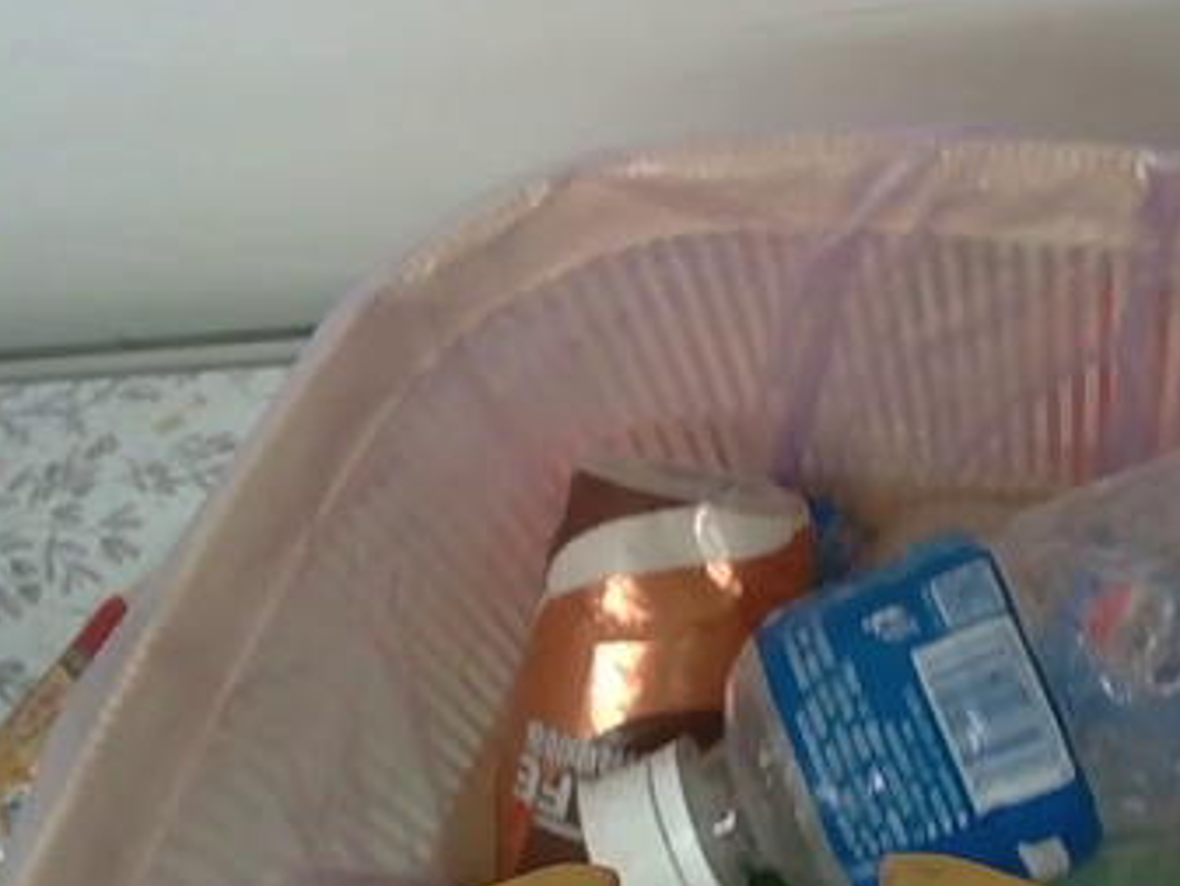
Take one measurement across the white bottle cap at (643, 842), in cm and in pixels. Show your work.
Physical size ~ 2.1 cm
Edge pixels: (592, 857), (696, 827)
Size in pixels = sqrt((696 - 592)**2 + (857 - 827)**2) = 108 px
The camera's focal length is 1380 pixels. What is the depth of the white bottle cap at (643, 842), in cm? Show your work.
Depth = focal length * physical size / size in pixels = 1380 * 2.1 / 108 = 26.8 cm
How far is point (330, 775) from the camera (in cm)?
27.5
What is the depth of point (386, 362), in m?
0.270
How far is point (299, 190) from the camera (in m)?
0.657
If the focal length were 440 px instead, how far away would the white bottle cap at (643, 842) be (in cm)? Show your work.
Depth = focal length * physical size / size in pixels = 440 * 2.1 / 108 = 8.6 cm
